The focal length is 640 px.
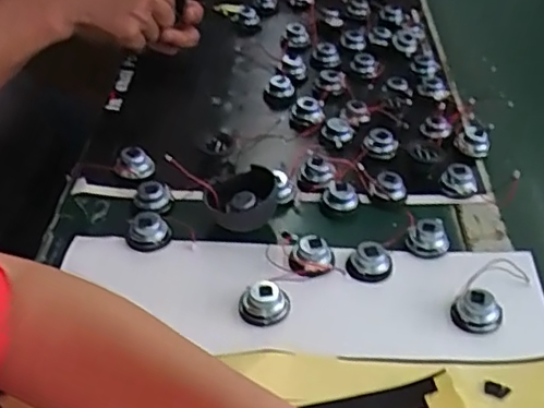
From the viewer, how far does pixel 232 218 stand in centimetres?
53.2

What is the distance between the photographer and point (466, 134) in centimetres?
64.4

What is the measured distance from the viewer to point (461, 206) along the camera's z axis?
22.48 inches

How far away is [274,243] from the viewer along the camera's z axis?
0.53 meters

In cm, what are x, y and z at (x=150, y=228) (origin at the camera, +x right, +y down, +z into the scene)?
(-9.6, 2.0, 52.1)

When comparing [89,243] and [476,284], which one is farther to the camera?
[89,243]

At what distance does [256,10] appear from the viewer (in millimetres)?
884

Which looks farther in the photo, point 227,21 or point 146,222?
point 227,21

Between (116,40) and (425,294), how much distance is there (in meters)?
0.40

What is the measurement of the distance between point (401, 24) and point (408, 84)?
7.72 inches

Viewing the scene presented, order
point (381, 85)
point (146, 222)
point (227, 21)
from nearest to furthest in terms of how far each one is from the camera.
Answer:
point (146, 222) → point (381, 85) → point (227, 21)

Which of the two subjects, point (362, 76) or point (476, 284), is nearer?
point (476, 284)

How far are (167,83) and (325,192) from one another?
30.6cm

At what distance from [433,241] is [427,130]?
0.18 meters

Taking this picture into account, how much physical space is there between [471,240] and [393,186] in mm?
85

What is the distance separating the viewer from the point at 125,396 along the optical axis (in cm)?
30.2

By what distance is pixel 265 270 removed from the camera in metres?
0.50

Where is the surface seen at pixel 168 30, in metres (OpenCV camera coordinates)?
(-0.110, -0.185, 0.718)

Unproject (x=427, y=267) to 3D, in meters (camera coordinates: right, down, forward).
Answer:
(0.127, 0.052, 0.515)

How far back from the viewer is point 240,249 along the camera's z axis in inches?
20.59

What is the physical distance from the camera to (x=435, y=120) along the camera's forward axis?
64.6 centimetres

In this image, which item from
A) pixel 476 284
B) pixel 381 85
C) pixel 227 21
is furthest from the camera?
pixel 227 21

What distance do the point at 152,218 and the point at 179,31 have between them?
29.6cm
